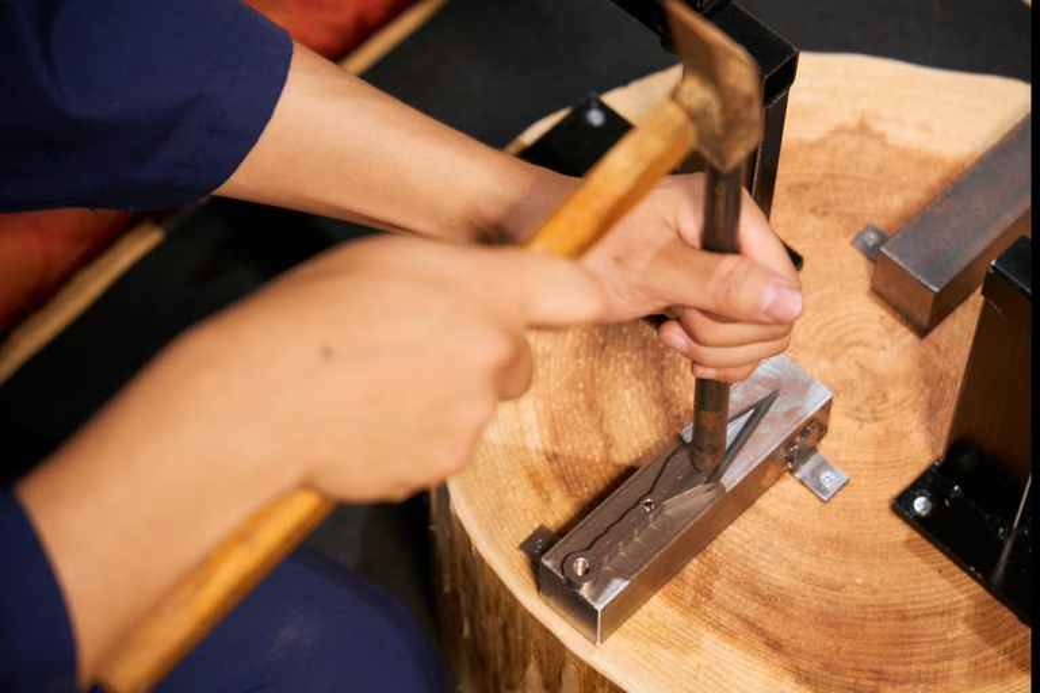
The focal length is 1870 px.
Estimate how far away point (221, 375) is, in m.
0.818
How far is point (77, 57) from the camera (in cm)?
100.5
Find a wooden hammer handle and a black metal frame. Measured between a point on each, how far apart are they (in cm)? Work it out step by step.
Wooden hammer handle: at (618, 182), depth ≈ 82.5 cm
Black metal frame: at (987, 447), depth ≈ 106.0 cm
Difference in the image plane ≈ 25.6 cm
Depth difference = 106.0 - 82.5 = 23.5 cm
Straight-line distance = √(difference in the image plane² + depth difference²) = √(25.6² + 23.5²) = 34.8 cm
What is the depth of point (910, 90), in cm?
127.1
